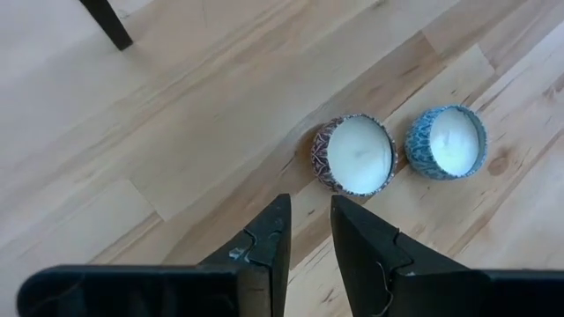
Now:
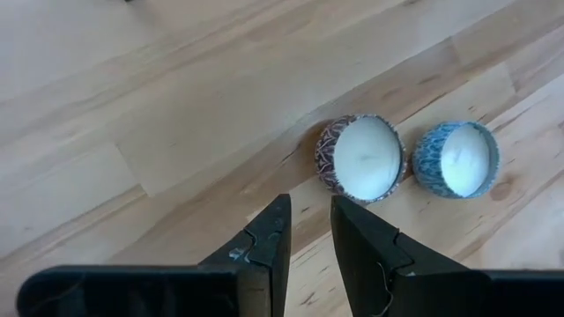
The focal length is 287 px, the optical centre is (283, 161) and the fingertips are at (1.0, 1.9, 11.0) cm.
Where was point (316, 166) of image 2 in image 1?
[314, 170]
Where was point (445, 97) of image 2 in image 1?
[427, 85]
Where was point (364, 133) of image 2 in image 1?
[353, 132]
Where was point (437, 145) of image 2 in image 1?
[424, 132]
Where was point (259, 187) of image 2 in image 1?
[265, 197]
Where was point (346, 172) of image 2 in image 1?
[342, 170]
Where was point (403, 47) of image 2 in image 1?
[377, 47]
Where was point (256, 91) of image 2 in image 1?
[248, 109]
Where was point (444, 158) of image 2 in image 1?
[434, 143]
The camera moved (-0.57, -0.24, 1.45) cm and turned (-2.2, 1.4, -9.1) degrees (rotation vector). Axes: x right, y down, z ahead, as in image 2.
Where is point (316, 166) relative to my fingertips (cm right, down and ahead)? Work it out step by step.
Match in image 1: (314, 170)
Lens distortion: small
Without the rotation = (314, 170) rotated by (2.2, -1.4, 9.1) degrees = (306, 163)
Parallax in x = 306 − 316 = -10 px
Pixels from centre = 306 − 283 = 23 px
Depth = (focal length × move right − pixels from centre × move ahead) ÷ parallax = (287 × (-0.57) − 23 × 1.45) ÷ (-10) = (-163.59 − 33.35) ÷ (-10) = -196.94 ÷ (-10) = 19.7 cm
Right of the camera = (x − centre x) × depth ÷ focal length = (316 − 283) × 19.7 ÷ 287 = 2.3 cm
Down from the camera = (y − centre y) × depth ÷ focal length = (166 − 161) × 19.7 ÷ 287 = 0.3 cm
Offset = (right, down, depth) − fingertips = (2.3, 0.3, 19.7) − (1.0, 1.9, 11.0) = (1.3, -1.6, 8.7) cm
Would closing now pinch that exact spot? no
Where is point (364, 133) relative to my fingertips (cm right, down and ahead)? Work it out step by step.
Match in image 1: (353, 132)
Lens distortion: small
Without the rotation = (353, 132) rotated by (2.2, -1.4, 9.1) degrees = (350, 132)
Parallax in x = 350 − 364 = -14 px
Pixels from centre = 350 − 283 = 67 px
Depth = (focal length × move right − pixels from centre × move ahead) ÷ parallax = (287 × (-0.57) − 67 × 1.45) ÷ (-14) = (-163.59 − 97.15) ÷ (-14) = -260.74 ÷ (-14) = 18.6 cm
Right of the camera = (x − centre x) × depth ÷ focal length = (364 − 283) × 18.6 ÷ 287 = 5.2 cm
Down from the camera = (y − centre y) × depth ÷ focal length = (133 − 161) × 18.6 ÷ 287 = -1.8 cm
Offset = (right, down, depth) − fingertips = (5.2, -1.8, 18.6) − (1.0, 1.9, 11.0) = (4.2, -3.7, 7.6) cm
Would closing now pinch that exact spot? no
